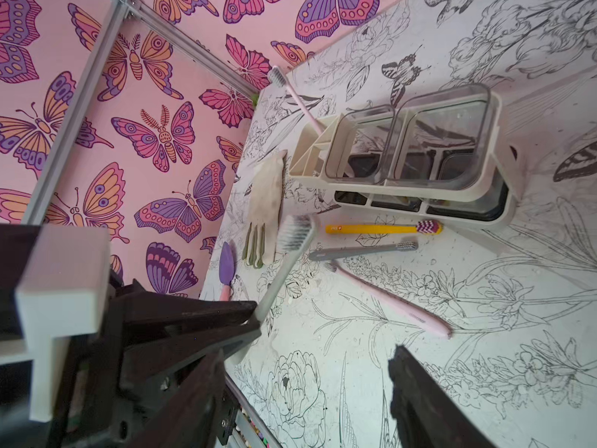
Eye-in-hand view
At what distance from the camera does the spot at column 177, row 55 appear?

73.6 centimeters

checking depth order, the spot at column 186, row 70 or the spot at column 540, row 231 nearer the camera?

The spot at column 540, row 231

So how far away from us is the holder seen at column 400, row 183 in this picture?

22.9 centimeters

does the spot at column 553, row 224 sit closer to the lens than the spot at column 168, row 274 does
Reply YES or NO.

YES

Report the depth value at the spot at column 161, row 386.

14.6 centimeters

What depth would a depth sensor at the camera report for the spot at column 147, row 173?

71.0 centimeters

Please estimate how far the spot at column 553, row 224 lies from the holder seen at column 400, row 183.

13.5 centimeters

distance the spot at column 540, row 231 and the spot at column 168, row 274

82.0 centimeters

